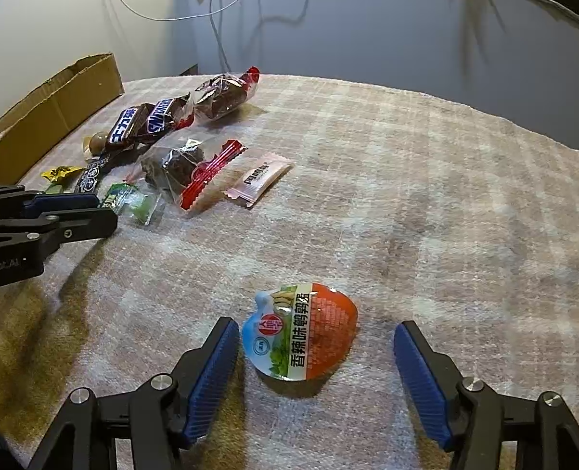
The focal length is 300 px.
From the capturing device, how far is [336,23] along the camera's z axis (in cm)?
54.6

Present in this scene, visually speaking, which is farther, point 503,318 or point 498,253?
point 498,253

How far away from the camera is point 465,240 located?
14.6 cm

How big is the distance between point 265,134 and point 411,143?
11.3 centimetres

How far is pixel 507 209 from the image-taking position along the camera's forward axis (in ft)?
0.523

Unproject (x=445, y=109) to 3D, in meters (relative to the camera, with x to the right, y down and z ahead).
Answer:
(0.150, -0.125, 0.242)

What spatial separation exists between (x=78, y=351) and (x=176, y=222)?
0.313 feet

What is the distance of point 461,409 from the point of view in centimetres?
5.8

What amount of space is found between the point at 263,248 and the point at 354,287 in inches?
2.01

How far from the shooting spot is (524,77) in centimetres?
43.5

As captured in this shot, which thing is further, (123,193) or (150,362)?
(123,193)

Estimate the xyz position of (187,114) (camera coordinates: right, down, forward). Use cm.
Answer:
(-10.0, -11.6, 25.9)

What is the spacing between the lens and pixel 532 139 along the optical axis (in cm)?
21.6

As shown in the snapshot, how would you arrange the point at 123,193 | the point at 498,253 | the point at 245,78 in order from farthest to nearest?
the point at 245,78, the point at 123,193, the point at 498,253

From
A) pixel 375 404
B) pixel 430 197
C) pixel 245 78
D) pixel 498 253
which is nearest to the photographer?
pixel 375 404

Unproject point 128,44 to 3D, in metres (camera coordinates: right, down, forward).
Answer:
(-0.375, -0.435, 0.497)

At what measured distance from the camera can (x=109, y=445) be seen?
0.058 meters

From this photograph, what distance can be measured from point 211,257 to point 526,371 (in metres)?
0.169

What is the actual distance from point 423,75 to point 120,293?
27.54 inches

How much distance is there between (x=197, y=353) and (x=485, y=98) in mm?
742

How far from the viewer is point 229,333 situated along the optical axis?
0.352ft

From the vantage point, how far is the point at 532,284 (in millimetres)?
123
